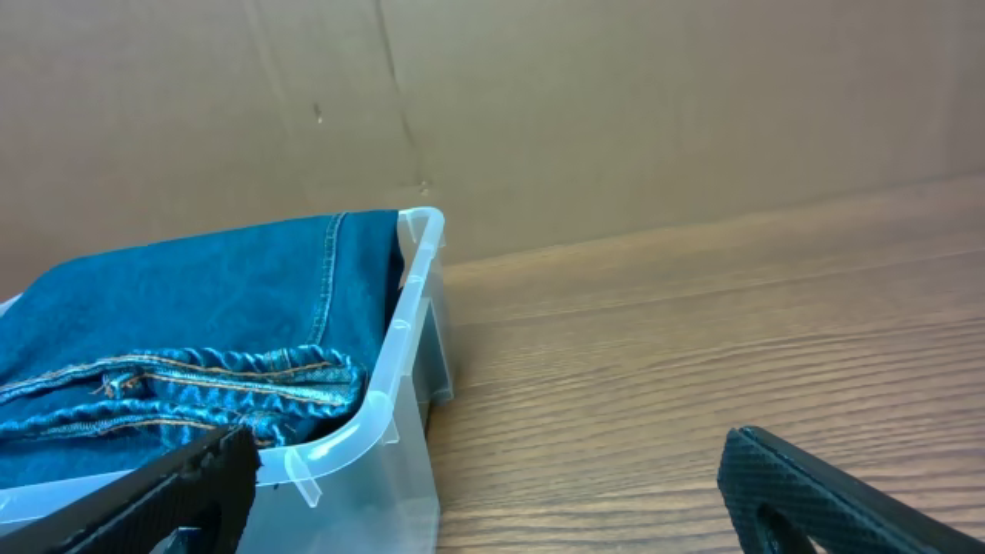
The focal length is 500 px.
### What's the straight-line gap from fingertip to the jeans at (185, 331)? No need to be exact.
12 inches.

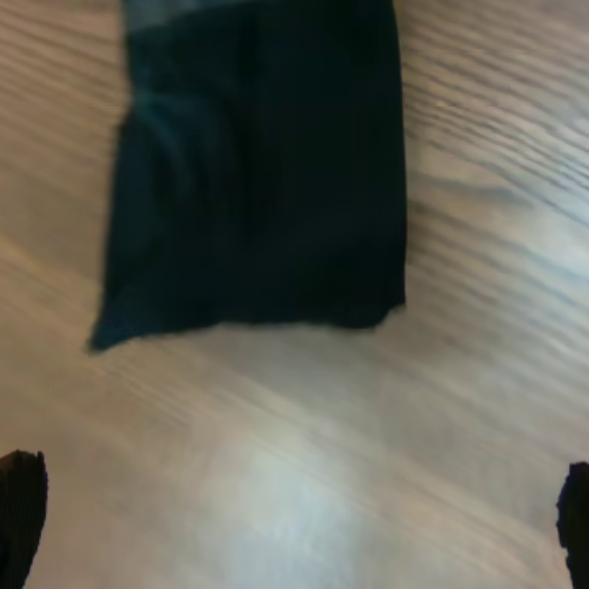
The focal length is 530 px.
### What's the straight-line gap from fingertip to the dark cloth at (257, 180)? No need to be exact.
5 inches.

